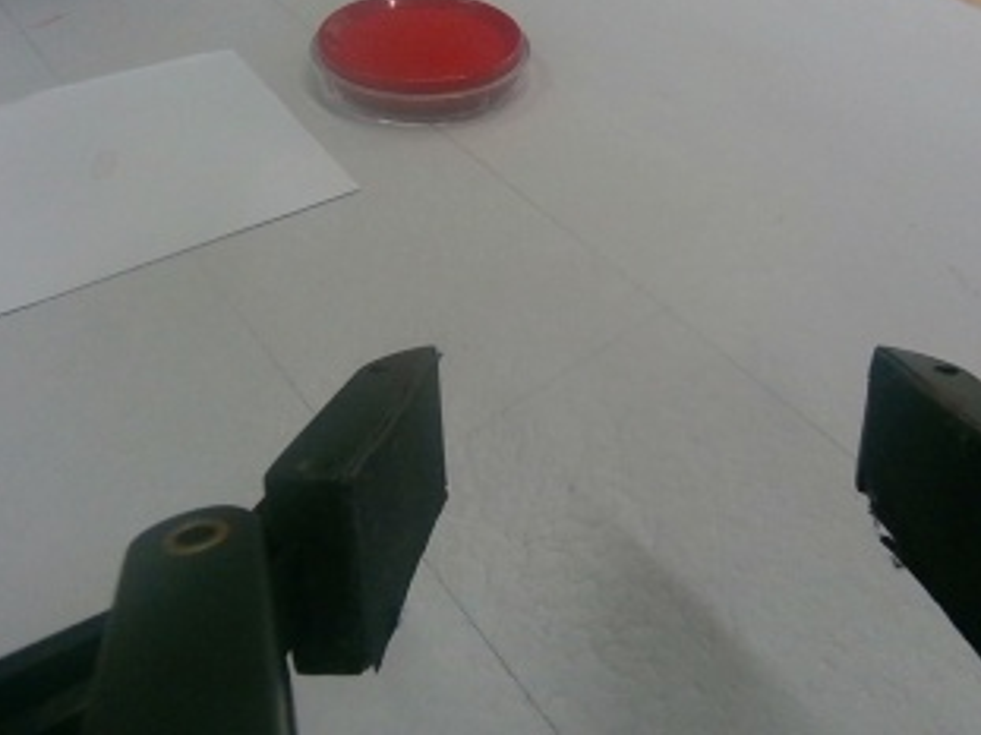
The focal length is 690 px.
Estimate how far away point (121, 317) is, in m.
0.175
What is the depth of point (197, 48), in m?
0.264
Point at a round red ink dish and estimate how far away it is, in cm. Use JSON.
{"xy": [417, 48], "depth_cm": 25.4}
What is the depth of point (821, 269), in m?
0.210
